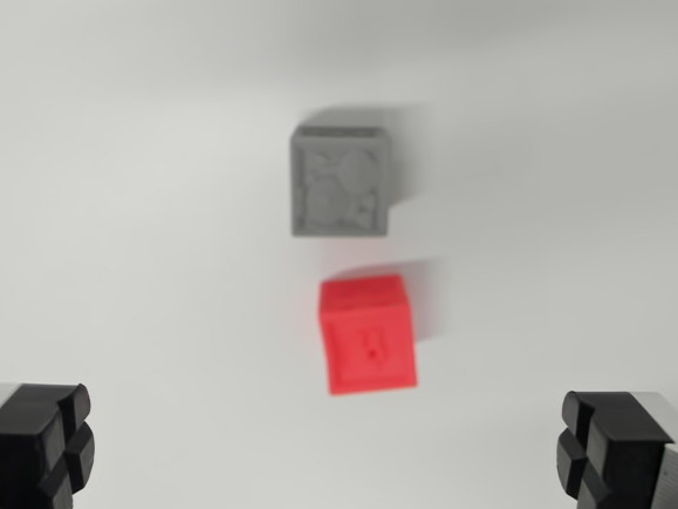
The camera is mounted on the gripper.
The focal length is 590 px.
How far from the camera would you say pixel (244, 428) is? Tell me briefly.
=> It's 426mm away.
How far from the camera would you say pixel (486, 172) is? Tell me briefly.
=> It's 369mm away.
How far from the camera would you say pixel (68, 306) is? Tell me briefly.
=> It's 398mm away.
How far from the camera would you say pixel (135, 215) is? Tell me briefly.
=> It's 379mm away.
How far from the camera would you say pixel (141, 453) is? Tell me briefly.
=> It's 432mm away.
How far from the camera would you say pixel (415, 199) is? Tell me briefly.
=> It's 375mm away.
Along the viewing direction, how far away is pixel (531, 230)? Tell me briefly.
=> Somewhere near 380mm.
